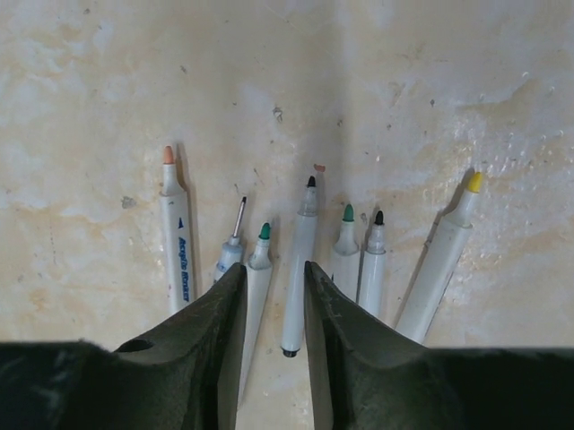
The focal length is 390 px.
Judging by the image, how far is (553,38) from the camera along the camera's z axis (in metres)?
0.14

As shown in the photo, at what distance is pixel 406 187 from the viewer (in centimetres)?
15.9

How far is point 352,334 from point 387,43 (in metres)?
0.11

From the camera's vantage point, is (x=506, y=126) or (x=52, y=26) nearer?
(x=506, y=126)

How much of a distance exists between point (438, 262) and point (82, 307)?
183 millimetres

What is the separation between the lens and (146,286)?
197mm

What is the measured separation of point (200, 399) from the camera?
6.2 cm

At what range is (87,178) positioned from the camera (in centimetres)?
18.6

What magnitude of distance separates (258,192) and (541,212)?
0.378 feet

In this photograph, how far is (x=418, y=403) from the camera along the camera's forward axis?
3.6 centimetres

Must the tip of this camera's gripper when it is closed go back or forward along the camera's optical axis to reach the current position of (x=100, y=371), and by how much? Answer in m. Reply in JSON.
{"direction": "back", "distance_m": 0.114}

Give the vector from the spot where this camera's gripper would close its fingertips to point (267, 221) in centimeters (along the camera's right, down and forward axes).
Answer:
(-0.4, -1.8, 2.6)

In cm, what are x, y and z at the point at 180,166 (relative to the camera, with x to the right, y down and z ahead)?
(-4.8, -2.2, 17.6)

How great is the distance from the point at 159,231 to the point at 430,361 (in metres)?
0.17

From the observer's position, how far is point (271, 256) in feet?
0.59

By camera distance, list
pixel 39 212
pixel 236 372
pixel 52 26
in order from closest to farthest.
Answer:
pixel 236 372, pixel 52 26, pixel 39 212

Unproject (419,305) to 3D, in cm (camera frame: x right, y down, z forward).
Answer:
(5.8, 4.0, 17.0)

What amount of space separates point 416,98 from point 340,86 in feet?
0.10

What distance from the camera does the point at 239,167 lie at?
170 mm

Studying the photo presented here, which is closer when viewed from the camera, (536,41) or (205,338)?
(205,338)

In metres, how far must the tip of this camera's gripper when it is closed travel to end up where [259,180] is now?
0.04

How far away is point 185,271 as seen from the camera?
0.18 m

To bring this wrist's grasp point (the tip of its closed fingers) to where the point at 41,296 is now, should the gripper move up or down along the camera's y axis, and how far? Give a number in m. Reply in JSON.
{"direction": "down", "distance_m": 0.023}

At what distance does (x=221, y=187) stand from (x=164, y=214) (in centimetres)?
2.9

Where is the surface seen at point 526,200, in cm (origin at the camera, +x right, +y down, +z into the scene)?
(9.5, -0.6, 15.2)

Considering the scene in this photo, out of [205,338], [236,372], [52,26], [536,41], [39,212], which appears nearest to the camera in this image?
[205,338]

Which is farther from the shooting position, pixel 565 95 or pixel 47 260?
pixel 47 260
